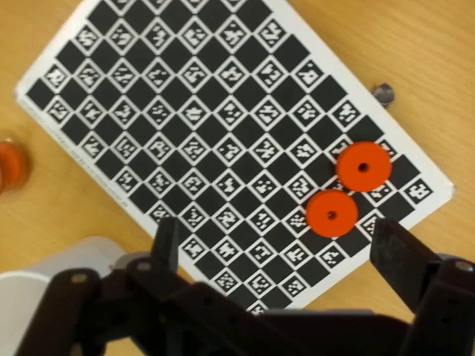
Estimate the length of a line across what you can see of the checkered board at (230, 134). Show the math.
Actual size ≈ 20.0 cm
Edges: (139, 224), (323, 44)
Size in the image = √((323 − 139)² + (224 − 44)²) = 257 px
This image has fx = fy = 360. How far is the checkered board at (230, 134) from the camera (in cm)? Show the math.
Depth = focal length × actual size / size in the image = 360 × 20.0 / 257 = 28.0 cm
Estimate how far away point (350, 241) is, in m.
0.29
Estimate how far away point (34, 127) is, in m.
0.31
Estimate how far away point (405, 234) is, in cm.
13.8
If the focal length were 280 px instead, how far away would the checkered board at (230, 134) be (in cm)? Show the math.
Depth = focal length × actual size / size in the image = 280 × 20.0 / 257 = 21.8 cm
